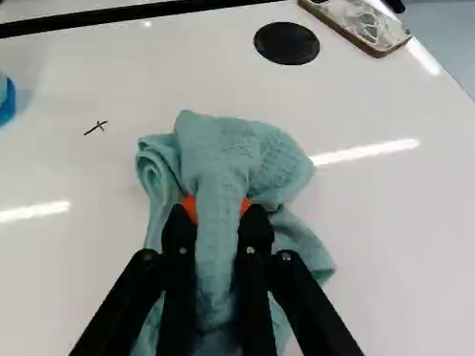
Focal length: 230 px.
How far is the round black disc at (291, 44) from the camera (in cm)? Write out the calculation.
Real size ~ 9.1 cm
Opposite edges: (253, 44), (320, 44)
Apparent size = 320 - 253 = 67 px
Distance from the camera = focal length * real size / apparent size = 230 * 9.1 / 67 = 31.2 cm
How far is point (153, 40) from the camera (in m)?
0.312
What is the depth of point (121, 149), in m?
0.234
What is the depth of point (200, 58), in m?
0.298
